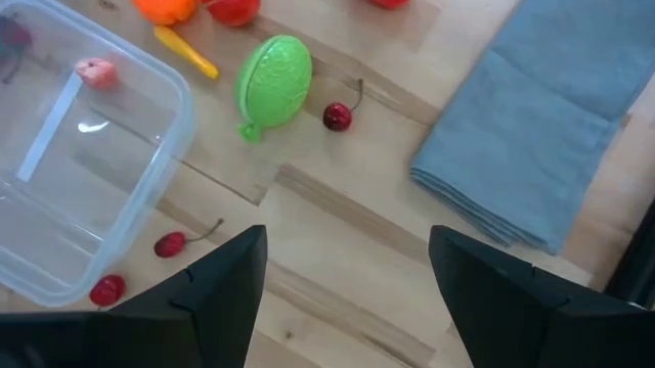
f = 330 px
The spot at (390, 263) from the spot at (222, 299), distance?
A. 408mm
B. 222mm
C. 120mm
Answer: B
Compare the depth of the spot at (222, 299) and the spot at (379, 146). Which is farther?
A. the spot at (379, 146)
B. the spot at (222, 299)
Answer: A
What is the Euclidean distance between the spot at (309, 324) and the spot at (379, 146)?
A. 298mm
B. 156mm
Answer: B
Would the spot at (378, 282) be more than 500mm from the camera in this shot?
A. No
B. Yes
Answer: A
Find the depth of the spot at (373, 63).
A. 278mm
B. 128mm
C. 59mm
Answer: A
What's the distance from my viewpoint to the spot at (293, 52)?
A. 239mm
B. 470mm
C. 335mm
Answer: A
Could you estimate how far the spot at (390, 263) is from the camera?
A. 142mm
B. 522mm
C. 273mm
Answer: C
